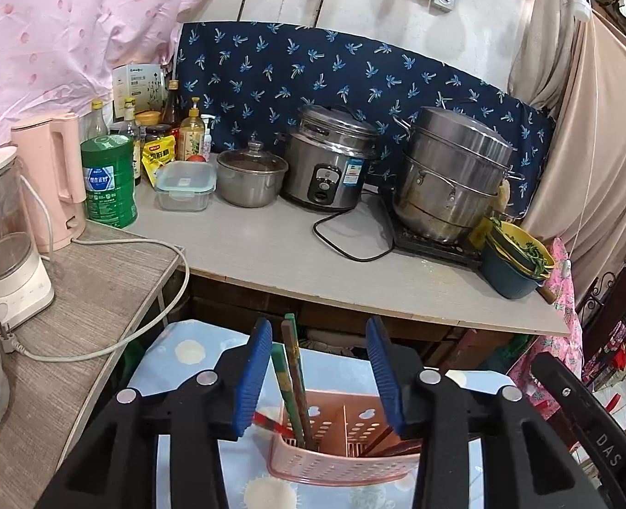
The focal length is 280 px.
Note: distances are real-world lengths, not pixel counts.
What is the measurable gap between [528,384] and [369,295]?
76.4 cm

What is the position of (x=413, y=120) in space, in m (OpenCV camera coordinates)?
(0.342, -0.457, 0.843)

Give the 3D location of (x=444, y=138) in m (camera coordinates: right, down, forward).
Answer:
(0.303, -0.266, 0.563)

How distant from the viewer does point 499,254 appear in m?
0.620

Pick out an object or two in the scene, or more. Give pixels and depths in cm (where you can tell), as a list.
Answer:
- blue sun-print cloth [270, 503]
- bench [317, 245]: 63.4 cm

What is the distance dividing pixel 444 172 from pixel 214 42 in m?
0.847

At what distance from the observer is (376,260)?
0.643m

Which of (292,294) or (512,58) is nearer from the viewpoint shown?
(292,294)

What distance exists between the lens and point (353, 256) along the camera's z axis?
631 mm

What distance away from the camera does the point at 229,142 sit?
3.188 feet

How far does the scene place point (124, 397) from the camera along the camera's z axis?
2.51 inches

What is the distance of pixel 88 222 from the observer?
17.78 inches

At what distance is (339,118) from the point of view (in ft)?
2.128

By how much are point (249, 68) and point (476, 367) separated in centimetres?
133.8

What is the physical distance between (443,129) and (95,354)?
0.768 metres

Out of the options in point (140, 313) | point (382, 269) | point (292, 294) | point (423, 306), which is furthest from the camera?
point (382, 269)

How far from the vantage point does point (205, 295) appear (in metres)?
0.655

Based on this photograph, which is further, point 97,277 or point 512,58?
point 512,58
